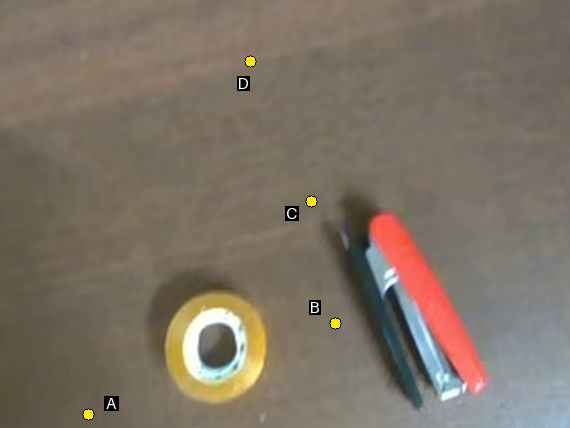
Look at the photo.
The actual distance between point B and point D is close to 15.1 centimeters.
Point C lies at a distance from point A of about 17.2 centimeters.
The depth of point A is 35.5 centimeters.
